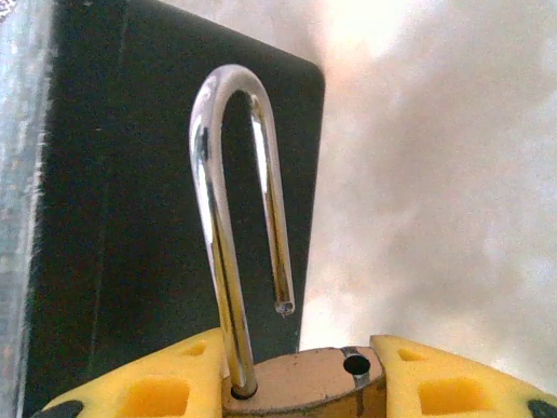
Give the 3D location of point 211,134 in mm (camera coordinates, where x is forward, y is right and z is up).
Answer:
(71, -11, 12)

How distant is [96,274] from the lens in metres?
0.099

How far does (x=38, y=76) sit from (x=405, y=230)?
100mm

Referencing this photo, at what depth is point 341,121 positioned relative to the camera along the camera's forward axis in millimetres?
141

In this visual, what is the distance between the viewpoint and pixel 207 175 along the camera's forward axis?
70 mm

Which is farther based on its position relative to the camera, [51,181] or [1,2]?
[1,2]

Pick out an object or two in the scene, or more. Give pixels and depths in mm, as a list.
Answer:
- small brass padlock (291, 407): 72 mm

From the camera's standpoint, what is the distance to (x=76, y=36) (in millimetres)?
92

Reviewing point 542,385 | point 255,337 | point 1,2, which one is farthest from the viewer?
point 1,2

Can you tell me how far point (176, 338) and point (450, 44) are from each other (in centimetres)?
11.0

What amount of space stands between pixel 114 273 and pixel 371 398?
0.064m

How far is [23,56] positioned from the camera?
0.346 feet

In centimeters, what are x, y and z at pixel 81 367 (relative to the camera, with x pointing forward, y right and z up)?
(9.7, -4.4, -3.6)

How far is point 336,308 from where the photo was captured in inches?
5.47

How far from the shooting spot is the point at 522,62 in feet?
0.324

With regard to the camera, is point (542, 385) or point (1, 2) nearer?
point (542, 385)

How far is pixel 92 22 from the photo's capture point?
0.094m

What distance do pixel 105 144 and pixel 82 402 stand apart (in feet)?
0.185
